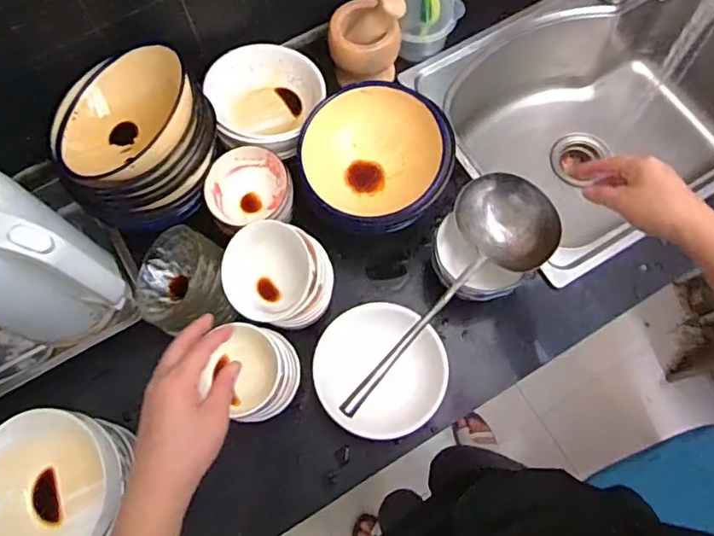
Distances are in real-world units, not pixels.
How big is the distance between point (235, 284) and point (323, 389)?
0.549 feet

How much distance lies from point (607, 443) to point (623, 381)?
16.0 centimetres

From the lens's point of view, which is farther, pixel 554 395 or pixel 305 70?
pixel 554 395

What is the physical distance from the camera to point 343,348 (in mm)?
727

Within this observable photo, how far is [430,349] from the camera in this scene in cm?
69.3

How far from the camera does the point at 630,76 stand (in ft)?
3.587

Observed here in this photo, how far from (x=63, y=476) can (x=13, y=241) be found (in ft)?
0.855

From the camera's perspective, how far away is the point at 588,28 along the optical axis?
0.971 meters

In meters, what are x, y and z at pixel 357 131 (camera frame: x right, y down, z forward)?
(0.000, -0.189, 0.773)

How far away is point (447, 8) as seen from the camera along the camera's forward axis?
0.830 meters

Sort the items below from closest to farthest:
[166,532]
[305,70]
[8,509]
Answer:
[166,532] < [8,509] < [305,70]

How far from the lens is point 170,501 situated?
0.397m

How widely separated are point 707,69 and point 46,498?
1.208m

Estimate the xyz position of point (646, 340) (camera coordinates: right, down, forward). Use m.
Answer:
(0.772, 0.193, 1.494)

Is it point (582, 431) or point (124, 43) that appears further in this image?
point (582, 431)

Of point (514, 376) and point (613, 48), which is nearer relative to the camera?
point (514, 376)

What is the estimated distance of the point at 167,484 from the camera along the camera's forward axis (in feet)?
1.308

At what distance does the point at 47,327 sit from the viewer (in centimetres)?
73.6

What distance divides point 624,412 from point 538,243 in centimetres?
92.1

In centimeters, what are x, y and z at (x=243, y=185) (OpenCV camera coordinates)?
(-15.5, -11.2, 76.5)

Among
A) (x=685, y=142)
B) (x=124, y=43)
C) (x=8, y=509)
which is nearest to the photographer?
(x=8, y=509)

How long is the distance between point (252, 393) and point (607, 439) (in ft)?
3.509

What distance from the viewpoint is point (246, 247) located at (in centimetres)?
67.2
